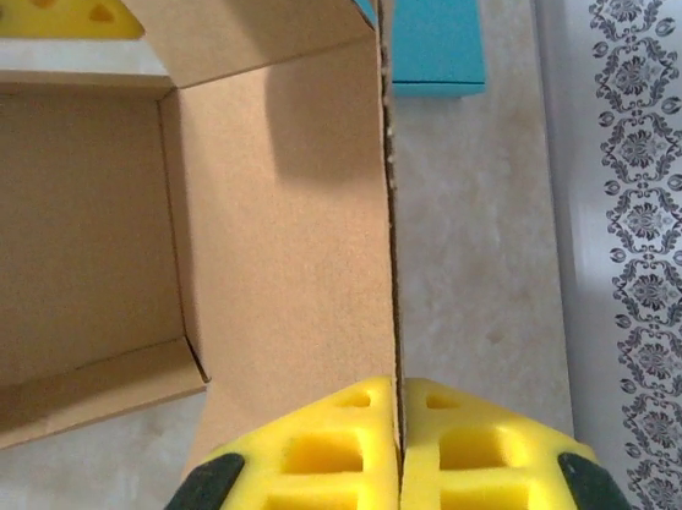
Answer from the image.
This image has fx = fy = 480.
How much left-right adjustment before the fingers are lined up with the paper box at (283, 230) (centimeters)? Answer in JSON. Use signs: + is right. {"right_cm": -3.5}
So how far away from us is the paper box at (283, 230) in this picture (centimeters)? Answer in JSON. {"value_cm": 15.6}
